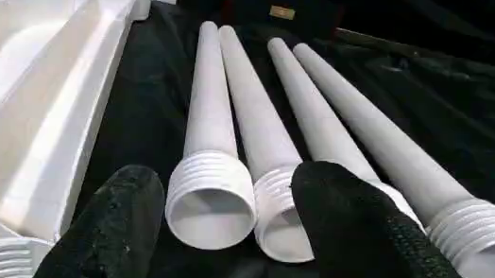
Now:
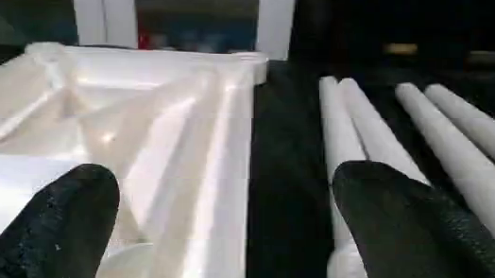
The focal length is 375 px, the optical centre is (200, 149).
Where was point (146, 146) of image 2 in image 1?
out of view
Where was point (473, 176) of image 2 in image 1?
[316, 117]
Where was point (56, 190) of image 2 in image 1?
on the gripper
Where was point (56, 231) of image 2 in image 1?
on the gripper
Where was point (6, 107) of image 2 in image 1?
out of view
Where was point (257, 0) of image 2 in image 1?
out of view
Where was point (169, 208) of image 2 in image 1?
[6, 117]
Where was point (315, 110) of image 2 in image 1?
[192, 50]
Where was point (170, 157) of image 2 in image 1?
[21, 70]
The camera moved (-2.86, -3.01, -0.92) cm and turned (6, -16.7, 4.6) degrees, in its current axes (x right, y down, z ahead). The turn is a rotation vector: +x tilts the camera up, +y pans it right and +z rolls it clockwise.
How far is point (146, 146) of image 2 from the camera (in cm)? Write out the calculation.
Same point in image 1: out of view, so can't triangulate
Depth ~ 36.8 cm
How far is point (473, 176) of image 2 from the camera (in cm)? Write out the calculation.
Same point in image 1: (316, 117)
Lens distortion: small
With the camera's turn undone = (316, 117) rotated by (-6, 16.7, -4.6) degrees = (449, 139)
Shift in y = 139 - 176 = -37 px
Pixels from centre = 139 - 149 = -10 px
Depth = (focal length * move down - pixels from centre * move ahead) / shift = (375 * (-3.01) - (-10) * (-0.92)) / (-37) = (-1128.75 - 9.2) / (-37) = -1137.95 / (-37) = 30.8 cm
